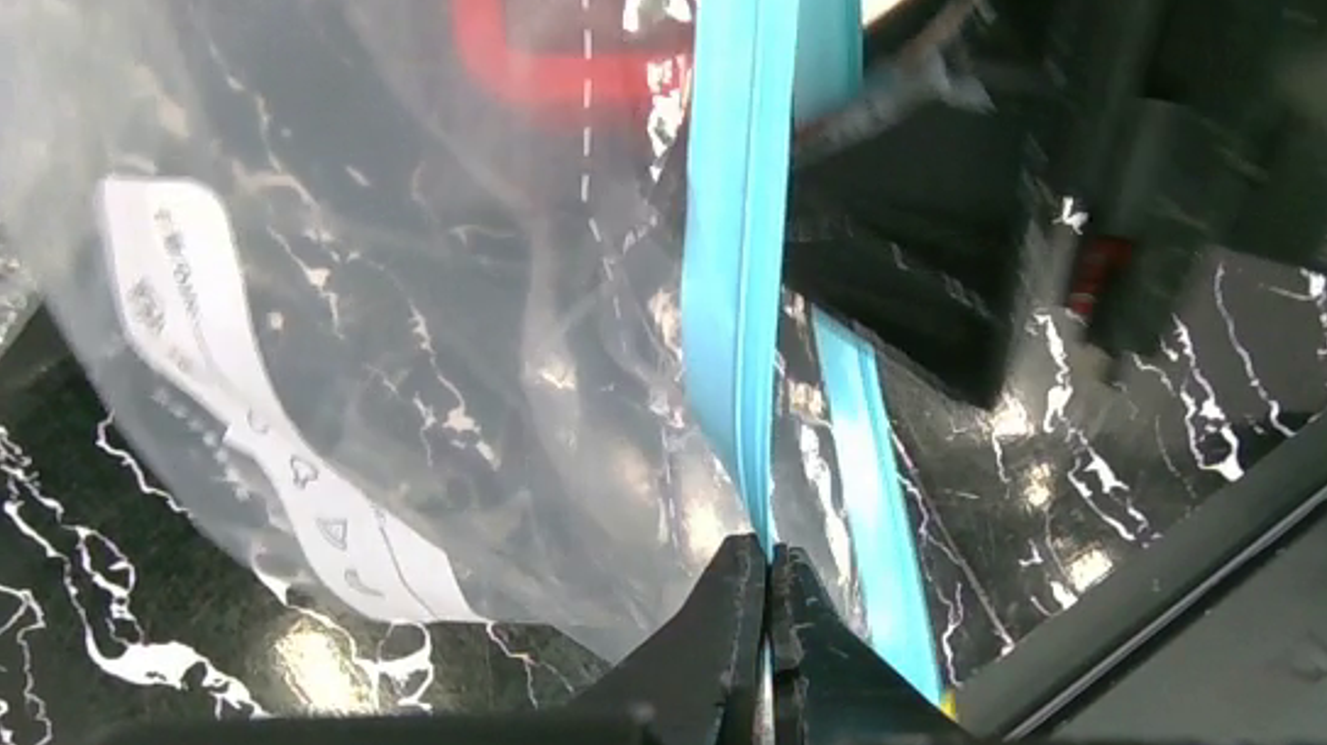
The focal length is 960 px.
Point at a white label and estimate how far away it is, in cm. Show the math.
Pixel: (243, 418)
Edges: (113, 177), (396, 622)
Size in the image = √((396 − 113)² + (622 − 177)²) = 527 px
Actual size ≈ 17.8 cm
Depth = focal length × actual size / size in the image = 960 × 17.8 / 527 = 32.4 cm
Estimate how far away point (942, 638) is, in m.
0.40
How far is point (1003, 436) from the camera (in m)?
0.41
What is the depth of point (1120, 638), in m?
0.42
